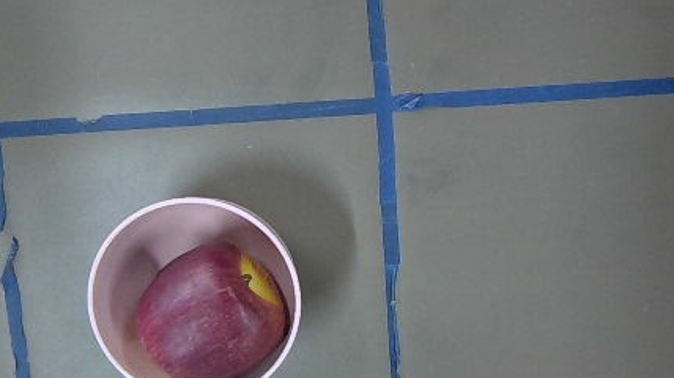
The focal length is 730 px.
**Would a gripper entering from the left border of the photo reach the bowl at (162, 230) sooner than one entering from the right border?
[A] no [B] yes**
B

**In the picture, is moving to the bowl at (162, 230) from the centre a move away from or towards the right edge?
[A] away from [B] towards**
A

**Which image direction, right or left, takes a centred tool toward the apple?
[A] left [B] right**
A

